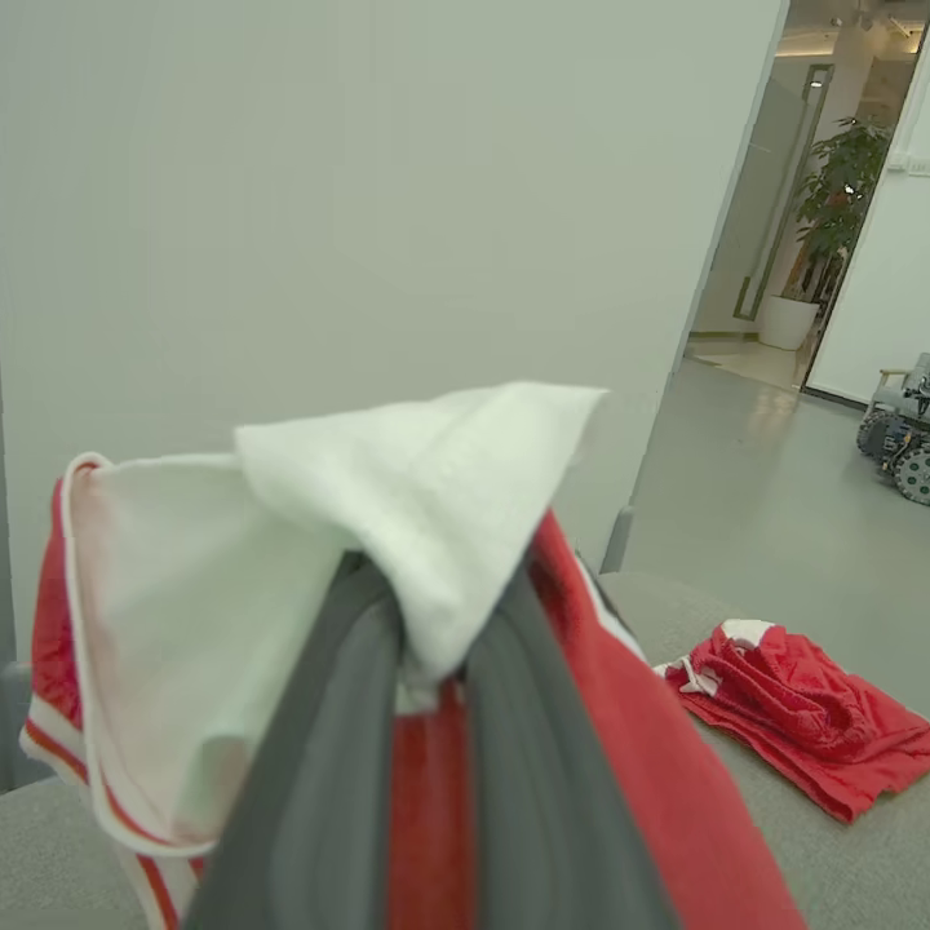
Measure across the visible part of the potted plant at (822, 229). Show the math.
Real size ≈ 144.7 cm
Edge pixels: (783, 348), (859, 120)
Size in pixels = sqrt((859 - 783)^2 + (348 - 120)^2) = 240 px
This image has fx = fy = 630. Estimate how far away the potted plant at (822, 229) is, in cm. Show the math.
Depth = focal length * real size / size in pixels = 630 * 144.7 / 240 = 379.8 cm
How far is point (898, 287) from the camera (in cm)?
332.7
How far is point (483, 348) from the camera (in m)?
0.797
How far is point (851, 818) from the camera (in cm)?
38.2
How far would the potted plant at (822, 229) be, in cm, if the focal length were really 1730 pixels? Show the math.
Depth = focal length * real size / size in pixels = 1730 * 144.7 / 240 = 1043.0 cm
